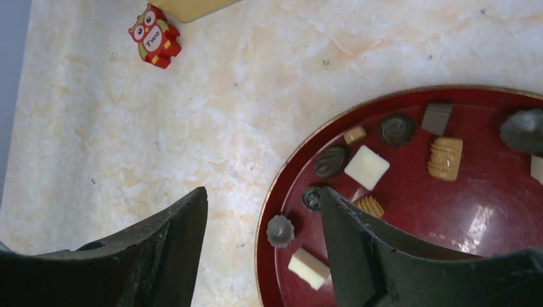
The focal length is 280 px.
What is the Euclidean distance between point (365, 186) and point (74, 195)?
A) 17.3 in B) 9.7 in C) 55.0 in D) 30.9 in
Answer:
A
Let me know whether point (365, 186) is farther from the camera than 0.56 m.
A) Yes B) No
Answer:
B
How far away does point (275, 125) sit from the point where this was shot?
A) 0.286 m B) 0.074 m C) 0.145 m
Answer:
A
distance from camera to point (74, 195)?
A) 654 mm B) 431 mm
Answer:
B
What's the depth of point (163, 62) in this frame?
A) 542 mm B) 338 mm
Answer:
B
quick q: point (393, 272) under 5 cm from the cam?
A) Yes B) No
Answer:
B
